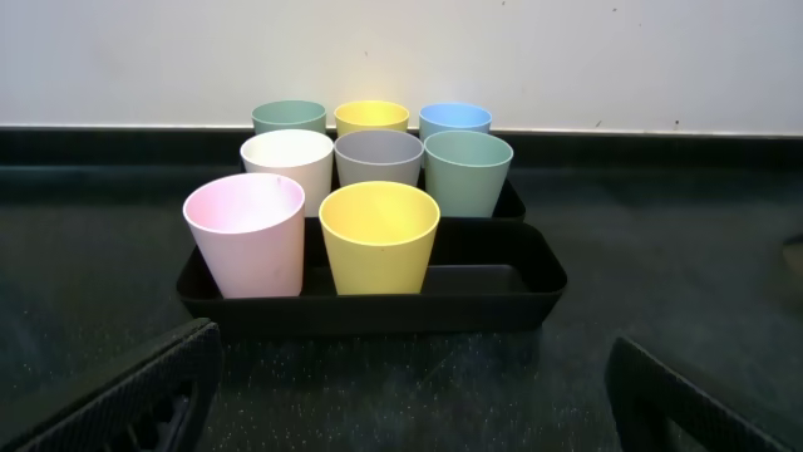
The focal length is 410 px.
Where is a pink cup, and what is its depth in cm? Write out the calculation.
Pixel: (244, 211)
Endpoints: (244, 173), (244, 296)
Apparent size = 296 - 173 = 123 px
True size ~ 8.6 cm
Depth = focal length * true size / apparent size = 410 * 8.6 / 123 = 28.7 cm
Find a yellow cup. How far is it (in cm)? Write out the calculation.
Pixel: (380, 215)
Endpoints: (378, 181), (381, 293)
Apparent size = sqrt((381 - 378)**2 + (293 - 181)**2) = 112 px
True size ~ 7.7 cm
Depth = focal length * true size / apparent size = 410 * 7.7 / 112 = 28.2 cm
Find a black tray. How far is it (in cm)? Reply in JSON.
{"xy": [494, 283], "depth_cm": 33.6}
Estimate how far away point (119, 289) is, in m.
0.316
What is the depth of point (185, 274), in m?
0.268
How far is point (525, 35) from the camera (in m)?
0.440
